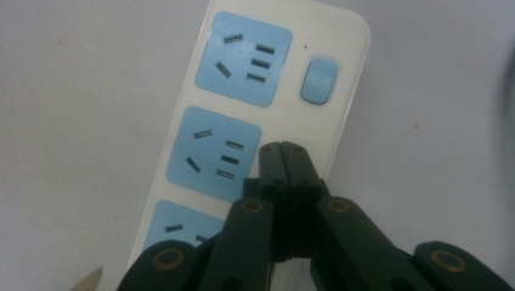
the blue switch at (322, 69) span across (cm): 1.1
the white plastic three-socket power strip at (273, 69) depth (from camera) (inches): 4.2
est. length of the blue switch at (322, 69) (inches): 0.7
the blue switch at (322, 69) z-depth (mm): 101
